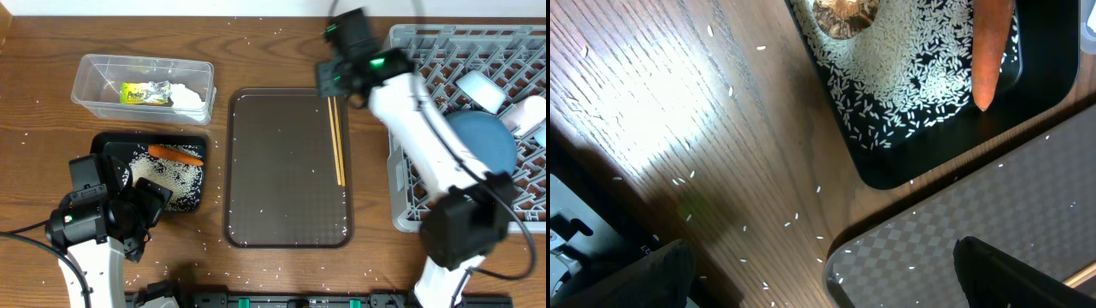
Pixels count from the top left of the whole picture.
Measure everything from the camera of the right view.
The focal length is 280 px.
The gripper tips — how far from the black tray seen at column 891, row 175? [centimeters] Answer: 13.3 centimeters
